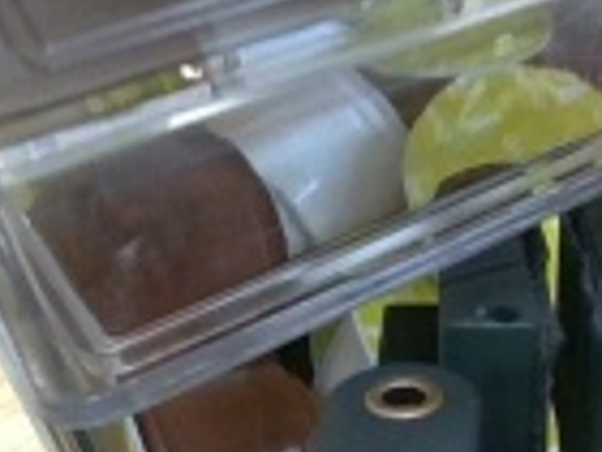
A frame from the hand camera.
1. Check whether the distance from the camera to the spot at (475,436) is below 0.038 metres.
no
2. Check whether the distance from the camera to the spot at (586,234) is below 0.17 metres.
yes
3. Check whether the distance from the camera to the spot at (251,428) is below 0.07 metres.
no
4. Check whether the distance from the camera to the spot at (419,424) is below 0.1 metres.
yes
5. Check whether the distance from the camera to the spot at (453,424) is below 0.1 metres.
yes
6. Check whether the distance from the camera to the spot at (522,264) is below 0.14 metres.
yes
